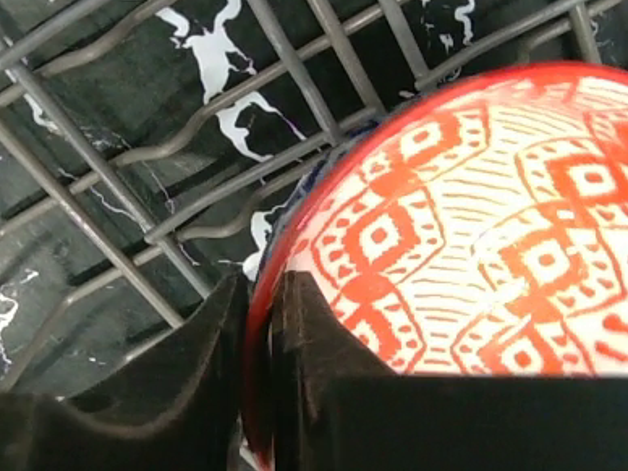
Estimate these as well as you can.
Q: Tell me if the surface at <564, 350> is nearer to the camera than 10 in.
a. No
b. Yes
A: b
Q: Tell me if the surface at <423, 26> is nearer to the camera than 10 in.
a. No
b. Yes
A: b
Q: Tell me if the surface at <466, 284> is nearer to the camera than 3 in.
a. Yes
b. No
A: b
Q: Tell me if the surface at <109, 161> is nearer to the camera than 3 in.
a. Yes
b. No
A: b
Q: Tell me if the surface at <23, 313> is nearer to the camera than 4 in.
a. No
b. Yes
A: a
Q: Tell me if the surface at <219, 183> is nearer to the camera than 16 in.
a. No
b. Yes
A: b
